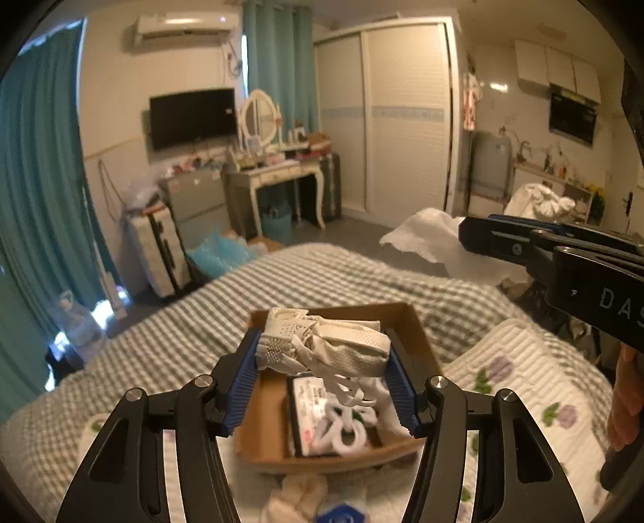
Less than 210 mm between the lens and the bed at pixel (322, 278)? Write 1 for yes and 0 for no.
0
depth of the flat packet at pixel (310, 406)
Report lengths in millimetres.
The flat packet at pixel (310, 406) sits about 252 mm away.
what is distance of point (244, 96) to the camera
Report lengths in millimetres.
Maybe 1685 mm.
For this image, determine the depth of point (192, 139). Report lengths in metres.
1.504 m.
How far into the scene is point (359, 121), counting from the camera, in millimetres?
It's 2035 mm away.
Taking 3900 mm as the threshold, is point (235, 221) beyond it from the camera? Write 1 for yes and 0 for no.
0
